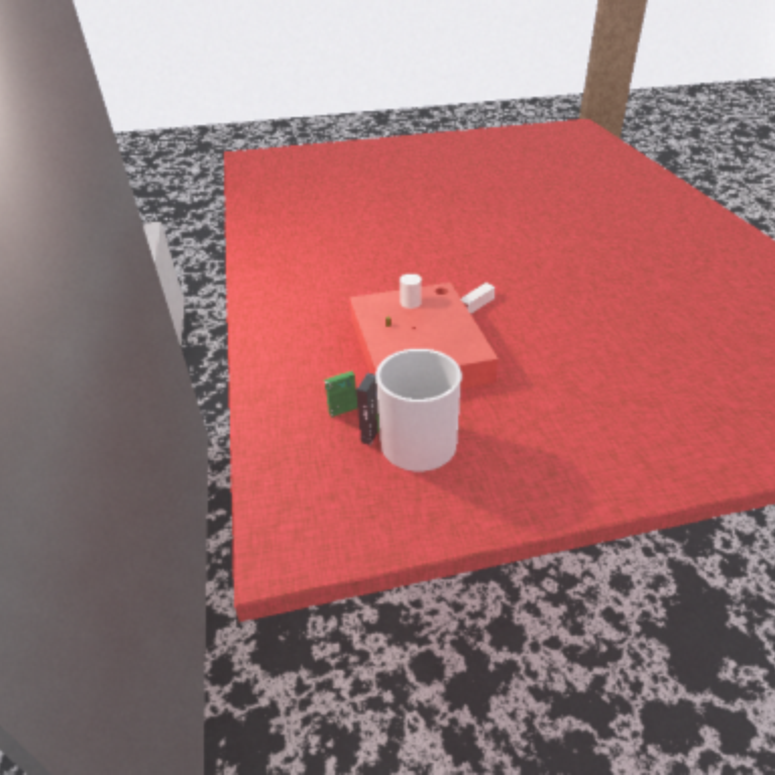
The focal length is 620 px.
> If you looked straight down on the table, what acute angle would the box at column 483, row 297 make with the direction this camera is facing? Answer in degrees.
46°
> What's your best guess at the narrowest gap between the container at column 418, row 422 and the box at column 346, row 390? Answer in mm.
54 mm
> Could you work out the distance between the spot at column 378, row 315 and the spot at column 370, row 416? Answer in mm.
217 mm
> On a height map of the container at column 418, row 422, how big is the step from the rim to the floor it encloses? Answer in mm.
105 mm
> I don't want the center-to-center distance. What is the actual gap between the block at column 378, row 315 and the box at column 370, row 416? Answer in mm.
44 mm
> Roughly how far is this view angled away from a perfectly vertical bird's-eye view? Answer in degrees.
50°
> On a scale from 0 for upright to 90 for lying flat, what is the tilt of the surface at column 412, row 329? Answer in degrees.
90°
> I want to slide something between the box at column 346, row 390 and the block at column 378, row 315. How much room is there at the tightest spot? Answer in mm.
30 mm
